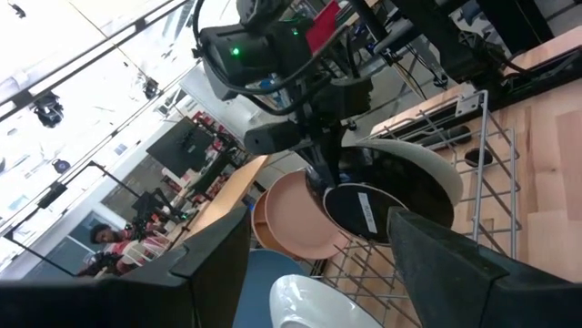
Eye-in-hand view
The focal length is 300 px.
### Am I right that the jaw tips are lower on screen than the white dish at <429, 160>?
yes

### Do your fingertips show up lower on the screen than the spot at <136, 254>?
no

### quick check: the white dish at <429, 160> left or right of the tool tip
right

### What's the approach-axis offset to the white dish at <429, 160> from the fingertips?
about 258 millimeters

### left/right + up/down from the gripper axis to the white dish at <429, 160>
162 millimeters right and 65 millimeters down

